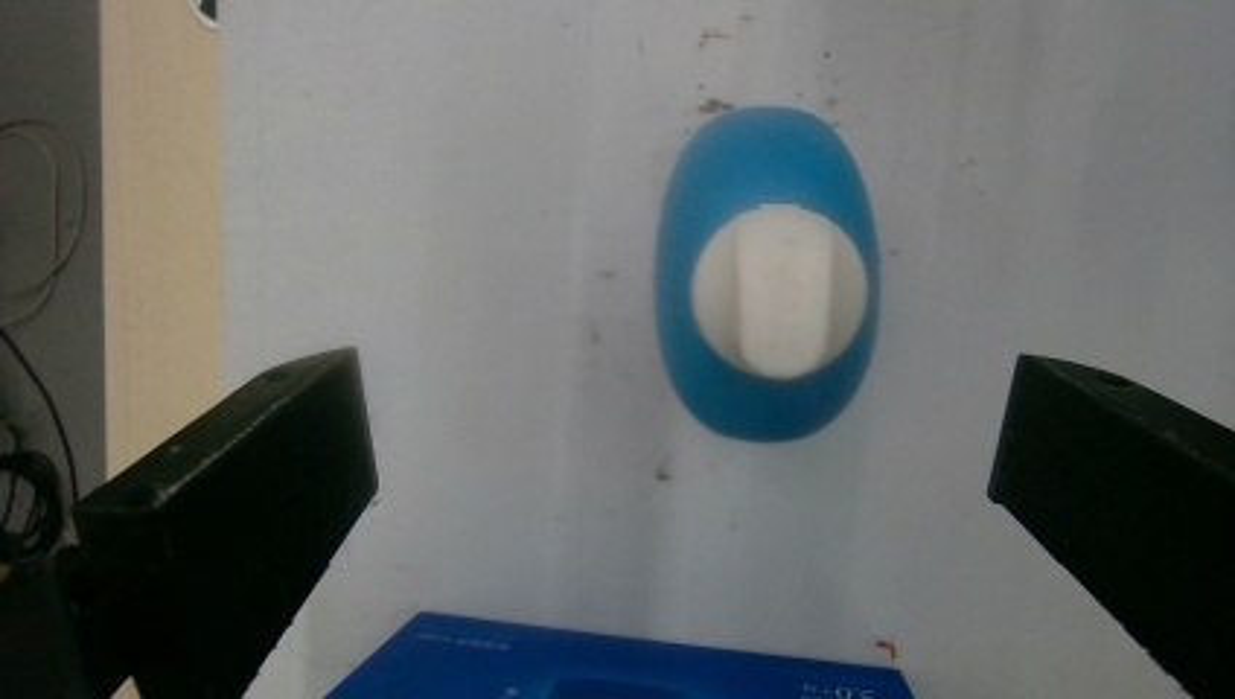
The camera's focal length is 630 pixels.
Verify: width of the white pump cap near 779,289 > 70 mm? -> no
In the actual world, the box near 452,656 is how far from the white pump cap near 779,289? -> about 255 mm
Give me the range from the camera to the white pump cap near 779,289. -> about 115 mm
